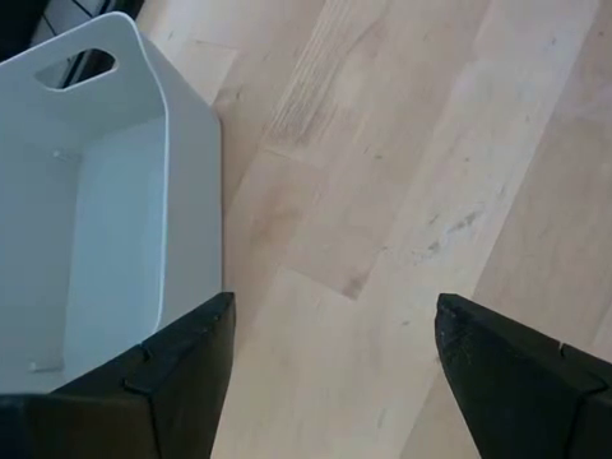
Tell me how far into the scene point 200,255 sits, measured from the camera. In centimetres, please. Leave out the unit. 22.1
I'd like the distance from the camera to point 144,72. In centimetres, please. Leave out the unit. 24.2
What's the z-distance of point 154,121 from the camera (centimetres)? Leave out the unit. 29.2
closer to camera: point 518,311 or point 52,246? point 518,311
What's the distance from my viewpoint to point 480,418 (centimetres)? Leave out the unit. 8.5
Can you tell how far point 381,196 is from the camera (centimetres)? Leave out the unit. 21.5
